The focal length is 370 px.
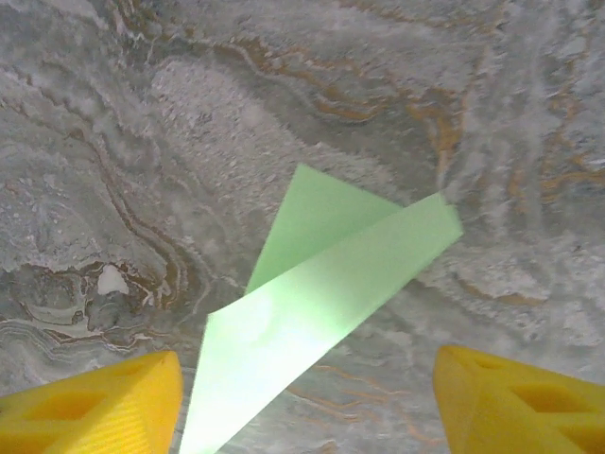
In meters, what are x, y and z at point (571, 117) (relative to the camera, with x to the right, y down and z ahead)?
(0.115, -0.047, 0.157)

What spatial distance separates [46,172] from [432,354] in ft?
0.804

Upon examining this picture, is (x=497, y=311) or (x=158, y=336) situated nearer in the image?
(x=497, y=311)

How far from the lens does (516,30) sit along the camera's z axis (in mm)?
161

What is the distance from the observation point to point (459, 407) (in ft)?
0.265

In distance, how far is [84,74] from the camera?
0.718 ft

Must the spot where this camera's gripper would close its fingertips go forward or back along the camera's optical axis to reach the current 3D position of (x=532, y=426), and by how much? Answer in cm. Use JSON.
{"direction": "back", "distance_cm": 3.6}

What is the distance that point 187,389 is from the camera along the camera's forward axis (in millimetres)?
205

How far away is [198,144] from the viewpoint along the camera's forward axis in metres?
0.201

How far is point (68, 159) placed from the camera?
223mm

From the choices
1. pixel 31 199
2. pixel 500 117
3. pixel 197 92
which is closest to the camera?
pixel 500 117

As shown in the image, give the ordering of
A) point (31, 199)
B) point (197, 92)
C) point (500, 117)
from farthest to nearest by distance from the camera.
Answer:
point (31, 199)
point (197, 92)
point (500, 117)

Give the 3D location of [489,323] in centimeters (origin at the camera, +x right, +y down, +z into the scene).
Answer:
(8.4, 4.4, 16.6)

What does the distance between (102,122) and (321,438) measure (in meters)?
0.214

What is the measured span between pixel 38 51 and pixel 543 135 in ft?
0.938

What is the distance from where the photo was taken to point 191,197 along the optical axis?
20.2 cm

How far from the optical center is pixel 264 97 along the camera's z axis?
0.627 ft

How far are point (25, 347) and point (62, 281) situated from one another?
53mm

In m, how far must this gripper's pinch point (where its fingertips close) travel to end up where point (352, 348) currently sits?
0.094

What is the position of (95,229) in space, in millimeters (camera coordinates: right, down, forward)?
(-124, 1, 218)

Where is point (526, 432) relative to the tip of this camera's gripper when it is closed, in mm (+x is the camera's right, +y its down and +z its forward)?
(34, -3, -36)

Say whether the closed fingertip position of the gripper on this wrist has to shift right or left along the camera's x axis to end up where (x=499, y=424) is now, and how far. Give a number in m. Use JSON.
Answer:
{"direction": "right", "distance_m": 0.034}

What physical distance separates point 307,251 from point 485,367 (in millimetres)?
114

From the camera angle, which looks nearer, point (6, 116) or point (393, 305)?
point (393, 305)

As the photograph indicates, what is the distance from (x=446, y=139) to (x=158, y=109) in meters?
0.154

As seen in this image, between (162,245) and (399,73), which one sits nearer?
(399,73)

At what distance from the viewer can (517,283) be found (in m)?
0.163
